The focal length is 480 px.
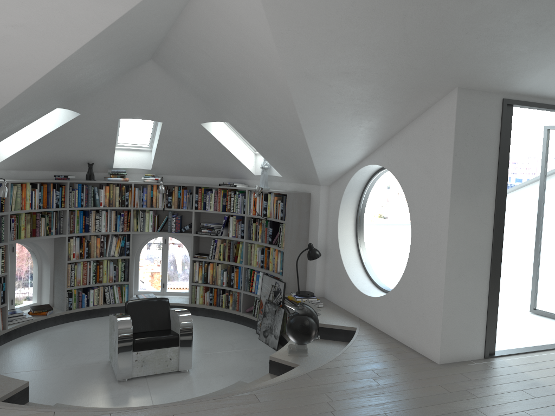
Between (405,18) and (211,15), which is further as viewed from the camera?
(211,15)

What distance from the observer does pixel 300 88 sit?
3.91m

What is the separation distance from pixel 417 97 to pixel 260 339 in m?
3.98

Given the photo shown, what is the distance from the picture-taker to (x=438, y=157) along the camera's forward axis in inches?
171

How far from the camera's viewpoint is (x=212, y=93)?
5.38 m

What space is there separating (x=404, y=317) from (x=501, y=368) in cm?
94

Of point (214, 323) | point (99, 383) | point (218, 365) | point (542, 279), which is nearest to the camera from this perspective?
point (99, 383)

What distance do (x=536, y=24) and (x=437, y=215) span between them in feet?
5.68

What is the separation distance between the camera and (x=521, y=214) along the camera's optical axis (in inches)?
286

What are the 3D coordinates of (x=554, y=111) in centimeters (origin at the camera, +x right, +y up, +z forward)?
(270, 80, 468)

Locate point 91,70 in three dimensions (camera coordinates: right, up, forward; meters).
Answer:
(-1.62, 1.08, 4.20)

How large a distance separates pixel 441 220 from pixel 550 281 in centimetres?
2359

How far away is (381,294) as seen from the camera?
5400mm

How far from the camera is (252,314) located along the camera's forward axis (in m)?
7.17

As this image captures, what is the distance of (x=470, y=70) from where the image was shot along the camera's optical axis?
392 centimetres

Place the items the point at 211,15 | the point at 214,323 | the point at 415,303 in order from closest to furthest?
the point at 211,15
the point at 415,303
the point at 214,323

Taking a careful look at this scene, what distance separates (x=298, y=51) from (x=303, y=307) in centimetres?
253

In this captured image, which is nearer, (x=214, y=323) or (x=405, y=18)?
(x=405, y=18)

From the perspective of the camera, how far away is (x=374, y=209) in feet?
106

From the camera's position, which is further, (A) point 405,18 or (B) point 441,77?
(B) point 441,77

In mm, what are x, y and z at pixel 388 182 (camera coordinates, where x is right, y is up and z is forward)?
(7431, 723, 32208)

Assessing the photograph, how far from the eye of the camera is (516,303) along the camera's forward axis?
21.4 feet

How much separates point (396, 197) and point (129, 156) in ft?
87.4
